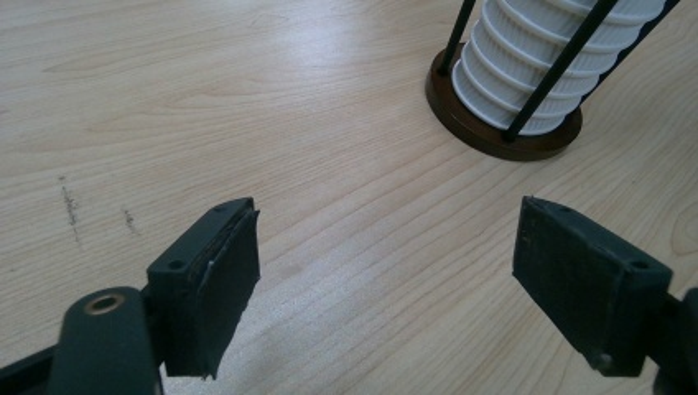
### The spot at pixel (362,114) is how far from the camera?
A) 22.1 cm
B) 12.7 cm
A

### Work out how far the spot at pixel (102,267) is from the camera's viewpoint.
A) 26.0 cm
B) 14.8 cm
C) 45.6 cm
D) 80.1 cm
B

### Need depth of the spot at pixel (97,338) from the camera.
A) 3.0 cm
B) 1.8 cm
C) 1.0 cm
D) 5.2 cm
D

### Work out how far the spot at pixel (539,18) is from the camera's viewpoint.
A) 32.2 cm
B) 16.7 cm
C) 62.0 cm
B

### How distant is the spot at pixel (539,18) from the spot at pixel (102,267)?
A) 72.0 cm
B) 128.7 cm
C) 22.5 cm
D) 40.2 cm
C

